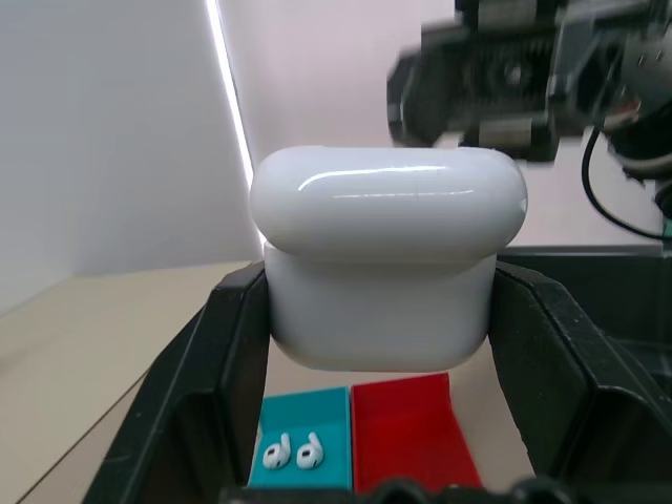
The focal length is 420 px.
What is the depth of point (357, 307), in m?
0.088
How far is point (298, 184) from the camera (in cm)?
7.4
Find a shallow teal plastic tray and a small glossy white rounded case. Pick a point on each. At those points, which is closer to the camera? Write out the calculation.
Shallow teal plastic tray: at (320, 412), depth ≈ 30.8 cm
Small glossy white rounded case: at (385, 238), depth ≈ 7.4 cm
Comparison: 7.4 < 30.8
Closer: small glossy white rounded case
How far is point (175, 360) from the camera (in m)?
0.065
